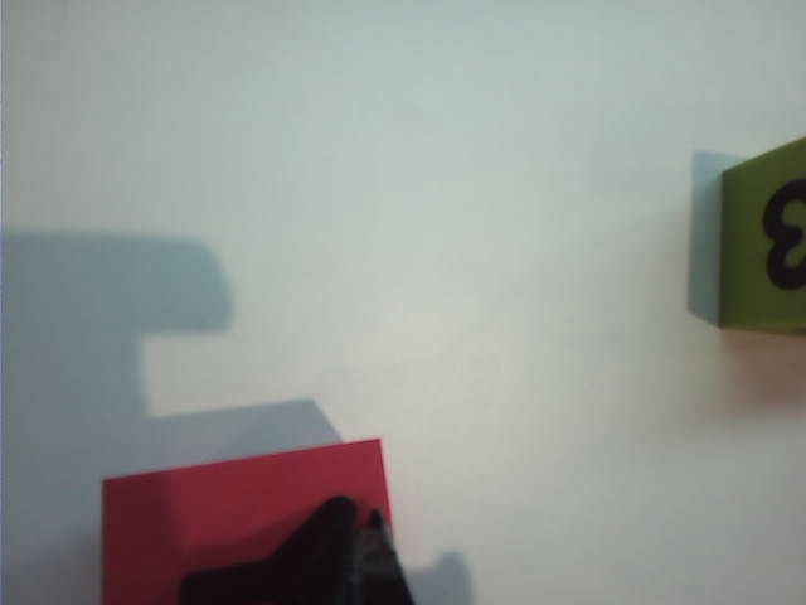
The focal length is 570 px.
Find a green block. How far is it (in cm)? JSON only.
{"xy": [762, 265], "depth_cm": 16.7}
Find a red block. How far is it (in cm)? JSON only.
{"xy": [178, 522], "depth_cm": 10.3}
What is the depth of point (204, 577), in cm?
10.1
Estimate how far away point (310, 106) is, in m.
0.166
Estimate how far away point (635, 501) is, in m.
0.173
